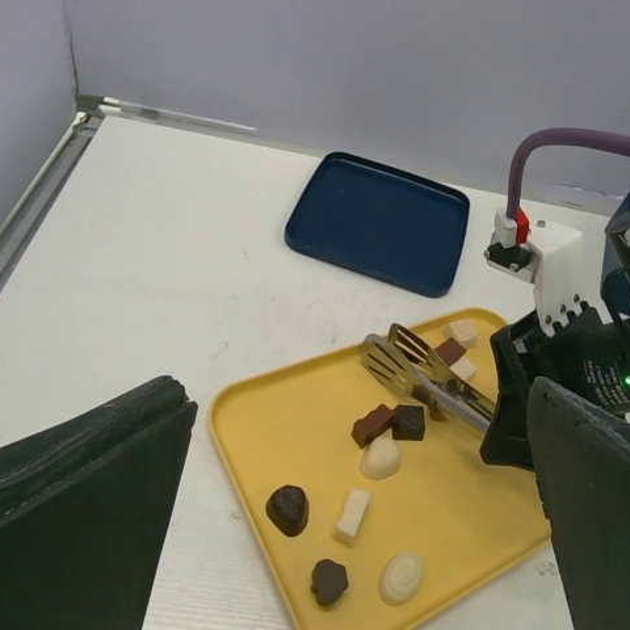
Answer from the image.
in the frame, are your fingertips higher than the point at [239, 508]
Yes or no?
yes

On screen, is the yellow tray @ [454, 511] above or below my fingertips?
below

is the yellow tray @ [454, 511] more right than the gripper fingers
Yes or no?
yes

